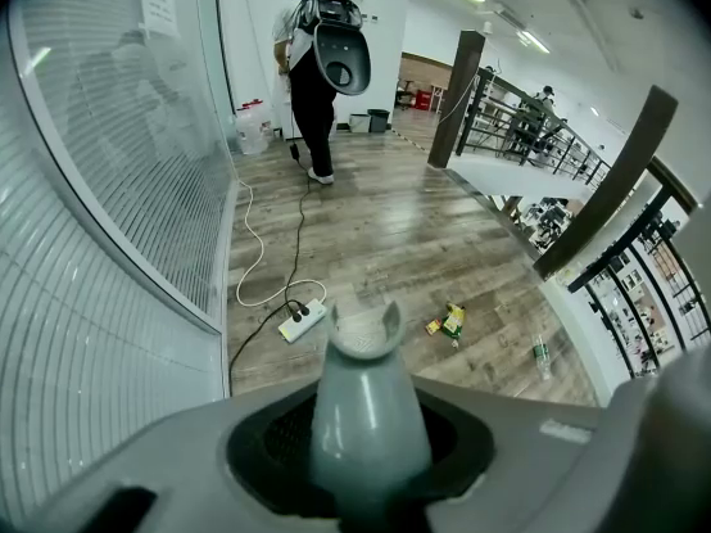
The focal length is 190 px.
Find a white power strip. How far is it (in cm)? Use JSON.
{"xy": [290, 328], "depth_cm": 73.8}
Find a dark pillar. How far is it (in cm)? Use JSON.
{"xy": [444, 130], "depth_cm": 142.5}
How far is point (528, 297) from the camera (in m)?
0.90
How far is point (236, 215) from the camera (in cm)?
117.0
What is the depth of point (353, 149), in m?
1.85
